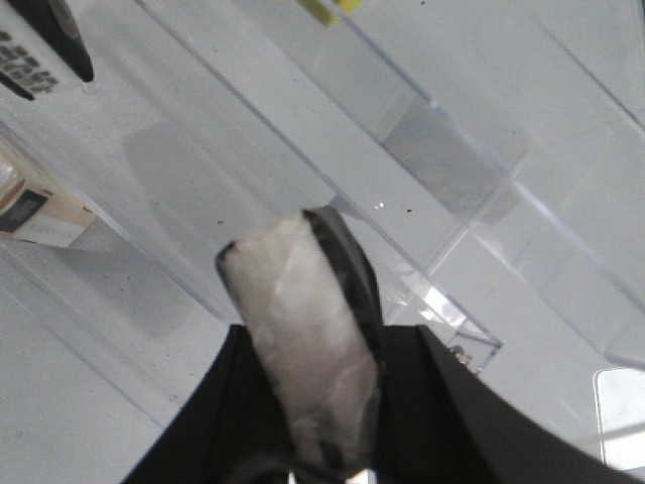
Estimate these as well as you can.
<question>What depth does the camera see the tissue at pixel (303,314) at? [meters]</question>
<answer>0.094 m</answer>
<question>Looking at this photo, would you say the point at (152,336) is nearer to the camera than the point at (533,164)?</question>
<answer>yes</answer>
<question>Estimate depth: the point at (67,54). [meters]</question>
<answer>0.147 m</answer>
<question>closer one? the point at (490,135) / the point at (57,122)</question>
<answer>the point at (57,122)</answer>
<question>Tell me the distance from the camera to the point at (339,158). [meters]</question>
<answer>0.264 m</answer>
